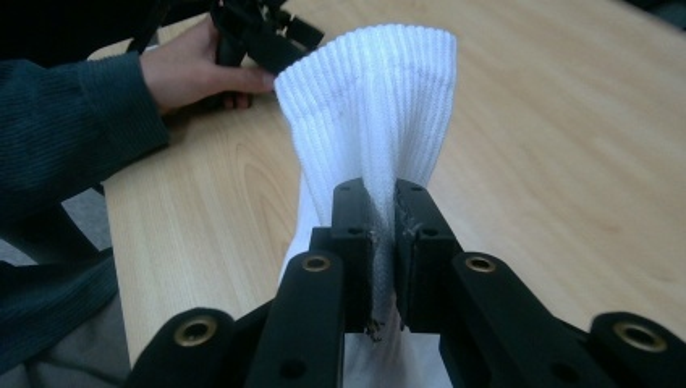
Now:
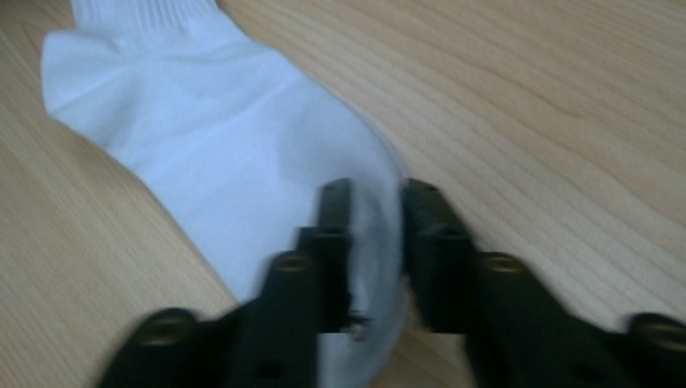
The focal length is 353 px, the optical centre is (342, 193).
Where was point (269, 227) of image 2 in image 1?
out of view
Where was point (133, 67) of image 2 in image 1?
hidden
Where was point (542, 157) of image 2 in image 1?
out of view
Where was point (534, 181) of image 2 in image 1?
out of view
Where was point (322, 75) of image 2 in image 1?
hidden
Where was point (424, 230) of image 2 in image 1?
on the gripper
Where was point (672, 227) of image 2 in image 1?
out of view
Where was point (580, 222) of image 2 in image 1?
out of view
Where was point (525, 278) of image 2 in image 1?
on the gripper
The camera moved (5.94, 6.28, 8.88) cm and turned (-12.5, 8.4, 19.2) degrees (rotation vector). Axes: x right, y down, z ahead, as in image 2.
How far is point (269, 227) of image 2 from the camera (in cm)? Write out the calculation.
Same point in image 1: out of view, so can't triangulate
Depth ≈ 12.9 cm
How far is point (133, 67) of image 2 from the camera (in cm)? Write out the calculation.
Same point in image 1: hidden, so can't triangulate
Depth ≈ 15.9 cm
